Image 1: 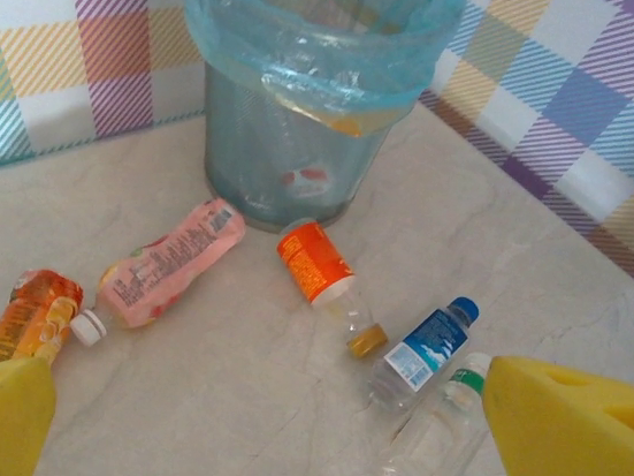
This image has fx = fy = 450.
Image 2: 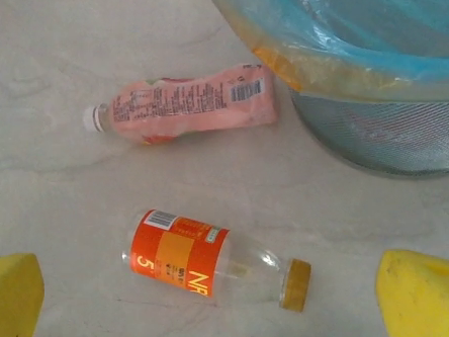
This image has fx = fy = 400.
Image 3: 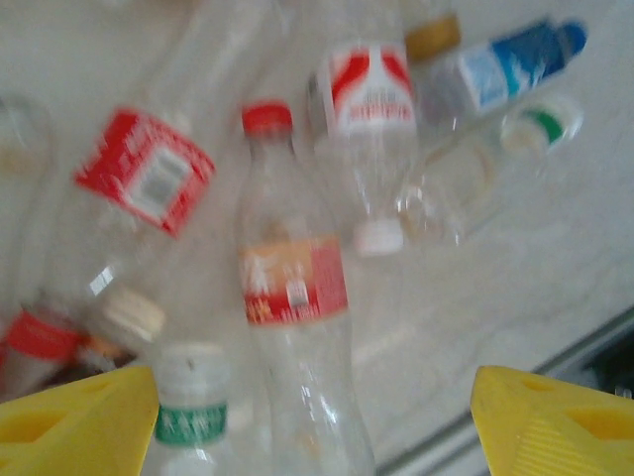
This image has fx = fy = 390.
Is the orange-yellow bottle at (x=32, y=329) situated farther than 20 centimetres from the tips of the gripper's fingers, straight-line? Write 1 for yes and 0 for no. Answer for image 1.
1
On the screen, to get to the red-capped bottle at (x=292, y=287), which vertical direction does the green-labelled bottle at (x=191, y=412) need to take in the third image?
up
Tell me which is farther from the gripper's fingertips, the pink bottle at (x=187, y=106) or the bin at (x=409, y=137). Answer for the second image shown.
pink bottle
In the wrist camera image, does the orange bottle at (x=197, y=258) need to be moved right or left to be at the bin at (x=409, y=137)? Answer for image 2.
right
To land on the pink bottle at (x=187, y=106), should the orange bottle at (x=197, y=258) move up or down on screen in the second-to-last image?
up
